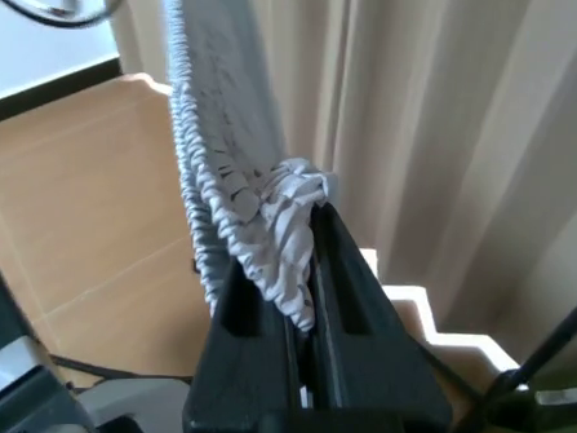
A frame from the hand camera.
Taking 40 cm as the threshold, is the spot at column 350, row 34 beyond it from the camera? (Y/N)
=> Y
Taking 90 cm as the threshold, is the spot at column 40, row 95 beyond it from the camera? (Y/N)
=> Y
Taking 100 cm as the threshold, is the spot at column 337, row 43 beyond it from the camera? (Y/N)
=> N
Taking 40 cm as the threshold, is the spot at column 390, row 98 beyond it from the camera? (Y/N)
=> Y
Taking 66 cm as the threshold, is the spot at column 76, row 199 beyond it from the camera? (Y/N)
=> Y
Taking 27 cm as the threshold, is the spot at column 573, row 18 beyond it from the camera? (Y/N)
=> Y
